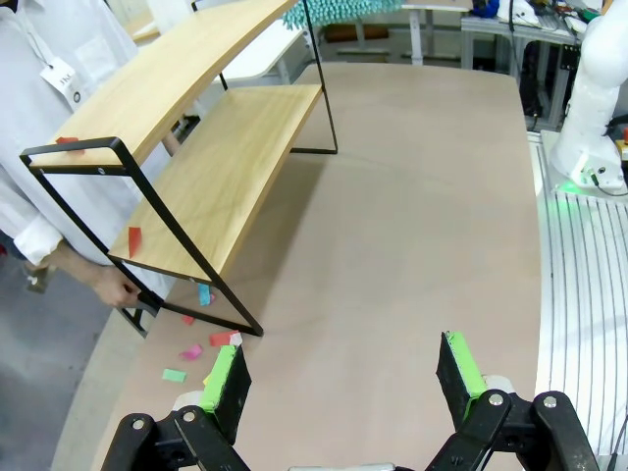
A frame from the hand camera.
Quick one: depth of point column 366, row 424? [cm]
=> 40.8 cm.
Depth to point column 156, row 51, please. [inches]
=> 15.8 in or so.
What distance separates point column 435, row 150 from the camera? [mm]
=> The camera is 669 mm from point column 435, row 150.
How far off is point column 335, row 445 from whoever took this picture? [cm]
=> Its depth is about 39.8 cm.
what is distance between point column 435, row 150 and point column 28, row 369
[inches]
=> Looks like 92.3 in.
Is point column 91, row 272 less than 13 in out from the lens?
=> no
